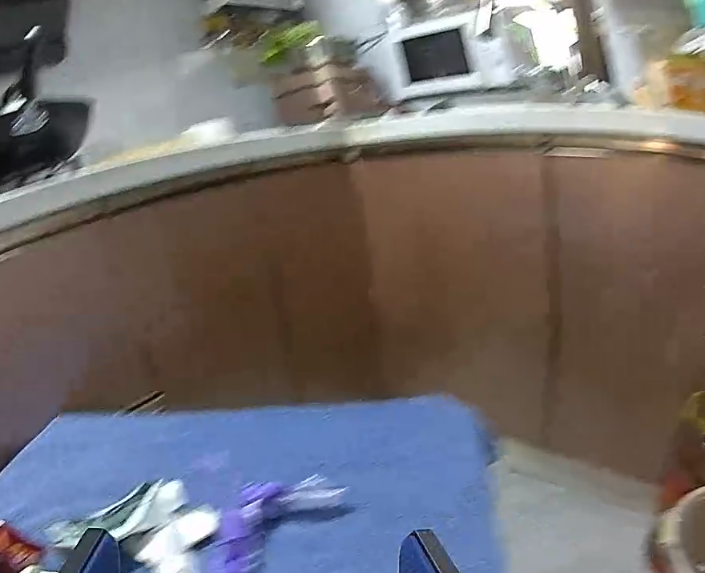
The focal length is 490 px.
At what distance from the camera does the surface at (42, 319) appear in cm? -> 59.5
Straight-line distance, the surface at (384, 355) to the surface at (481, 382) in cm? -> 26.1
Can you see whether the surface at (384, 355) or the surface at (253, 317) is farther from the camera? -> surface at (384, 355)
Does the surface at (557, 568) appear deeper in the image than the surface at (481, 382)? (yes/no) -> No.
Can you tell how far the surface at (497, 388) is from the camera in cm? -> 104.0
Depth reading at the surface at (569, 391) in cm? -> 92.8
